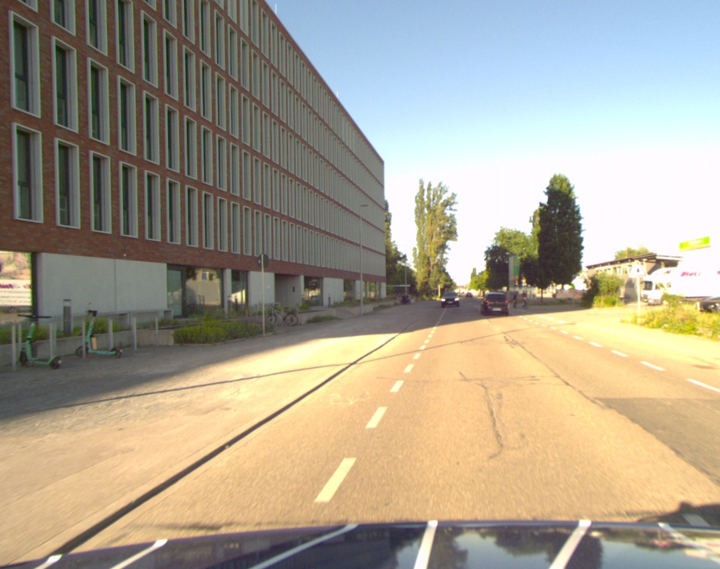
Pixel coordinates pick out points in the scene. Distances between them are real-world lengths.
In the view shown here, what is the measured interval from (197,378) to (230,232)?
18276 mm

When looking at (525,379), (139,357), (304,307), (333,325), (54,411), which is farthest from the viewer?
(304,307)

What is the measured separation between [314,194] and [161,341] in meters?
26.3

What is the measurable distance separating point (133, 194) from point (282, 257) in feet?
45.6

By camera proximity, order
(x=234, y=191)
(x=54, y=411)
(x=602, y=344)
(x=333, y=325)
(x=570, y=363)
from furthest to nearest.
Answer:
1. (x=234, y=191)
2. (x=333, y=325)
3. (x=602, y=344)
4. (x=570, y=363)
5. (x=54, y=411)

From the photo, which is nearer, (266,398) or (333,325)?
(266,398)

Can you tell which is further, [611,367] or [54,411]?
[611,367]

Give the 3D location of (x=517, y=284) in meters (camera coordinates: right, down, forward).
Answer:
(26.74, 0.06, 71.90)

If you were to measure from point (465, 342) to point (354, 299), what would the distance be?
28.9m

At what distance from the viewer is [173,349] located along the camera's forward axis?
604 inches

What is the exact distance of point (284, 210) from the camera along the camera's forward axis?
3446cm

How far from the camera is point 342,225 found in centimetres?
4765

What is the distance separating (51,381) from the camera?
10.4 meters

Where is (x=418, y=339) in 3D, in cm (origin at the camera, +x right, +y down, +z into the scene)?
(241, 215, 1755)

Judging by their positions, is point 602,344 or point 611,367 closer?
point 611,367

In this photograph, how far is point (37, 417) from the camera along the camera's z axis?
7.43 meters

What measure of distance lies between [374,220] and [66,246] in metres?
45.9

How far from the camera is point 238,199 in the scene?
1111 inches

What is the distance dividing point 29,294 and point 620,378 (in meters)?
17.6

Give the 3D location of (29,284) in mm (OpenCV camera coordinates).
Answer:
(-10327, 41, 16470)

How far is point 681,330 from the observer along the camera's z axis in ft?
45.2

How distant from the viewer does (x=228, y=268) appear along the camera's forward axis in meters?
27.0

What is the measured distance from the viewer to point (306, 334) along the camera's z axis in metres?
20.4
